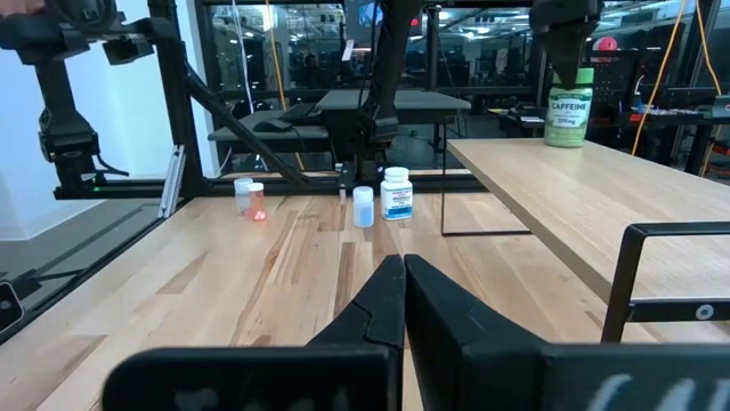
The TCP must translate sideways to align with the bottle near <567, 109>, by 227 millimetres right.
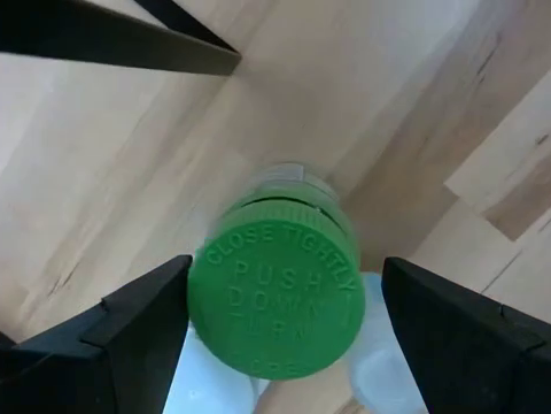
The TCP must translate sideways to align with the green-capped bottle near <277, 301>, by 6 millimetres left.
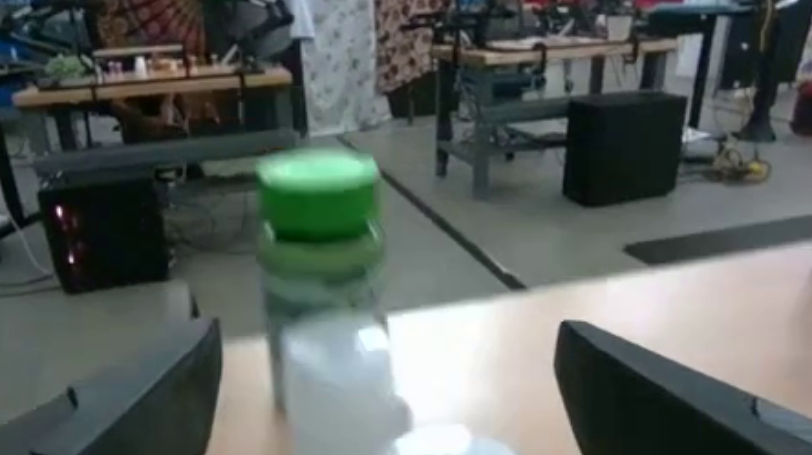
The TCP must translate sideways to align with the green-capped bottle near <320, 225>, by 20 millimetres left.
